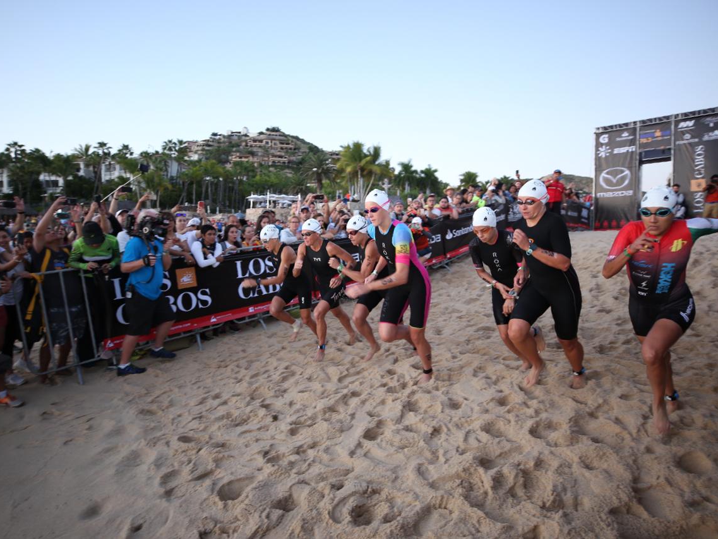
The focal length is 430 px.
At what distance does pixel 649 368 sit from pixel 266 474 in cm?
309

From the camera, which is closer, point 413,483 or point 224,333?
point 413,483

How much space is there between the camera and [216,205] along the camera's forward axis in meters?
77.9

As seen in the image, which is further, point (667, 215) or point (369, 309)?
point (369, 309)

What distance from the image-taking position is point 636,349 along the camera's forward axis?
5349 millimetres

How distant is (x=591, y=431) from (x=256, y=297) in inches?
230

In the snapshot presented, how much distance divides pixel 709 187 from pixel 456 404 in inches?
518

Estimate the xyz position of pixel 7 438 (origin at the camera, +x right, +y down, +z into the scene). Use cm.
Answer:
(-340, 163, 422)

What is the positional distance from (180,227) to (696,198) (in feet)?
54.6

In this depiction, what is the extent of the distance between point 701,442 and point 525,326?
5.14ft

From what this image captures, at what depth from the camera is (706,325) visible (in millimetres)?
5934

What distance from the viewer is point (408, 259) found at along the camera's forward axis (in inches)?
184

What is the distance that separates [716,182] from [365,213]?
12.8 metres

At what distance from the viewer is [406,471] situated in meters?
3.15

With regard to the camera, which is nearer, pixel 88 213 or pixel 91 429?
pixel 91 429

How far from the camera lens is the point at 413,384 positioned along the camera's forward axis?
4.71m

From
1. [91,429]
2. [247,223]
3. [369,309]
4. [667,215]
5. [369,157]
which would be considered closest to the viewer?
[667,215]

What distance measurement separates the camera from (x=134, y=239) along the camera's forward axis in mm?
5847

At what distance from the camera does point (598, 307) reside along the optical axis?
7.25m

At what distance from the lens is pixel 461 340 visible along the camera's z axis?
243 inches

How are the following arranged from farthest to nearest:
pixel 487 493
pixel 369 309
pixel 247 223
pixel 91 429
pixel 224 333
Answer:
pixel 247 223 > pixel 224 333 > pixel 369 309 > pixel 91 429 > pixel 487 493

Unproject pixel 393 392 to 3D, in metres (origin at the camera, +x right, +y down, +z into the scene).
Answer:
(0.37, 1.31, 4.56)

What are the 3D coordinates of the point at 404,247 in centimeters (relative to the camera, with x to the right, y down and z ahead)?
(50, -24, 466)
